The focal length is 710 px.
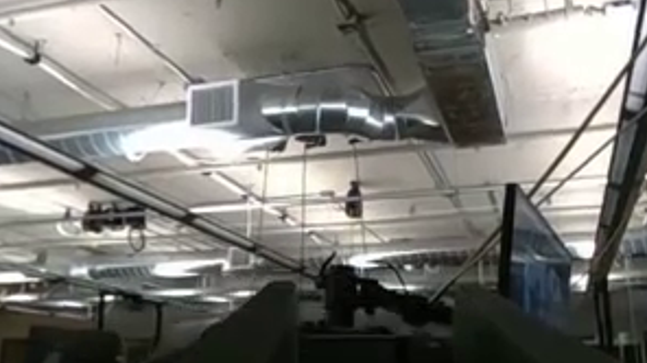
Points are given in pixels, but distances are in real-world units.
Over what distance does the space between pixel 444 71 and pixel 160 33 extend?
1284 mm

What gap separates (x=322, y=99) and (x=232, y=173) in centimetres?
167.4

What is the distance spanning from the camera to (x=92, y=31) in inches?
124.70

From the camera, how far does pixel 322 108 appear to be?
3218mm

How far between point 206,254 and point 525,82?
2667 millimetres

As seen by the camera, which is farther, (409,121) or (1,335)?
(1,335)

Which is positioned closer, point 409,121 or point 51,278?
point 409,121

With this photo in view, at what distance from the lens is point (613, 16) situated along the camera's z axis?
2.963 meters

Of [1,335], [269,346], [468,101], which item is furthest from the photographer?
[1,335]

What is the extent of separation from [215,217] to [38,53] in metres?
2.055

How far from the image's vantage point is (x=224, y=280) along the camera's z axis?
5097mm

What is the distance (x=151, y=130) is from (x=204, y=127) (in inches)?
11.60

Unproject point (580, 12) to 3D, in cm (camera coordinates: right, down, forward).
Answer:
(101.7, -67.2, 282.0)

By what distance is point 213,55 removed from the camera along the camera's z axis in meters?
3.369

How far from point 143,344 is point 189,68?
2.216m

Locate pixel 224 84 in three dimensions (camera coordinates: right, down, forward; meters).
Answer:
(-0.461, -0.448, 3.268)

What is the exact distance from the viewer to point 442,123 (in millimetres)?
3289

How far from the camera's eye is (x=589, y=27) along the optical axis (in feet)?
9.945

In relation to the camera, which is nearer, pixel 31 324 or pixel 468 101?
pixel 468 101

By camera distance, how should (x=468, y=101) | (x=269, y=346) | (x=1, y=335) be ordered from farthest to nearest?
(x=1, y=335) > (x=468, y=101) > (x=269, y=346)

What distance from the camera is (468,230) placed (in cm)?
510.0

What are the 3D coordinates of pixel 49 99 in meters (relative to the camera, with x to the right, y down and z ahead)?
(-1.455, -0.434, 3.727)

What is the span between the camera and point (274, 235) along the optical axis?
5.200 meters
